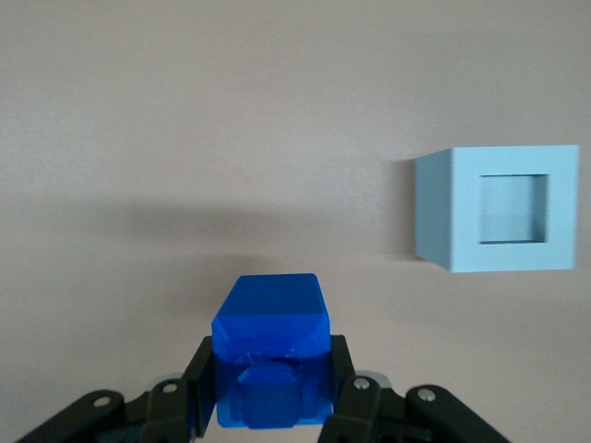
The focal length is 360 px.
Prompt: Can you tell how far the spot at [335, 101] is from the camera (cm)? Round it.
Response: 32

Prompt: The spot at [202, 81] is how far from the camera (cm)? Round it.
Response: 32

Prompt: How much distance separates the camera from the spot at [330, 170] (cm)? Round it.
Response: 33

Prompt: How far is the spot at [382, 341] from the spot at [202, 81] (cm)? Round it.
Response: 30

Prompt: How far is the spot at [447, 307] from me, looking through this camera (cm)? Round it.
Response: 34

